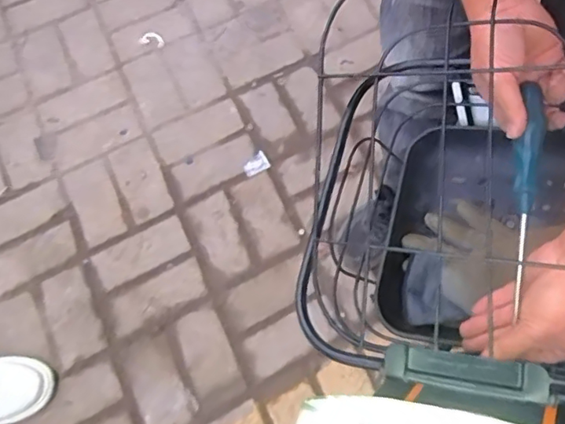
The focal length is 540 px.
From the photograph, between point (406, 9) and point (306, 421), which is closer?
point (306, 421)

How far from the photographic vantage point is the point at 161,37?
1.30m

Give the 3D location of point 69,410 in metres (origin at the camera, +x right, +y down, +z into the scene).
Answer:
(-0.358, 0.341, 1.133)

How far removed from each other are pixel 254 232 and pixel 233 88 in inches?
13.42

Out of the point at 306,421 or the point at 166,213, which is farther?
the point at 166,213

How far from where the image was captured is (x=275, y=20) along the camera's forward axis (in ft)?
4.14

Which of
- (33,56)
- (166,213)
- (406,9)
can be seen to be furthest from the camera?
(33,56)

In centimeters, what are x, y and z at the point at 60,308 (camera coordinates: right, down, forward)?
(-40.1, 16.9, 117.9)

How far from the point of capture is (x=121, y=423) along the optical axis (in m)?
1.10

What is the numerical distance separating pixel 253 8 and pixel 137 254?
602mm

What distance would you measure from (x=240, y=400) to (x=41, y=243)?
50.7 centimetres

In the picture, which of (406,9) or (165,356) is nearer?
(406,9)

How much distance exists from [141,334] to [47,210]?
1.068 ft

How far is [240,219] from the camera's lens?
46.41 inches

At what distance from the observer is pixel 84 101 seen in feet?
4.22

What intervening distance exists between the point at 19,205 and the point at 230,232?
0.42 meters

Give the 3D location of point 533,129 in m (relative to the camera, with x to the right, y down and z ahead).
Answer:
(0.219, -0.071, 0.434)

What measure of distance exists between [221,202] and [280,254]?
0.17m

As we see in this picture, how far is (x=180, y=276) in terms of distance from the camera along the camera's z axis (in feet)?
3.80

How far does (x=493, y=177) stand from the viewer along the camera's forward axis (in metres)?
0.59

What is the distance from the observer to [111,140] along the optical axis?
125.5cm

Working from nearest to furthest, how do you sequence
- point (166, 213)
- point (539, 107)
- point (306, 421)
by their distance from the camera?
point (306, 421) < point (539, 107) < point (166, 213)

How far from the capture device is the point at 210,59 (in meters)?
1.29
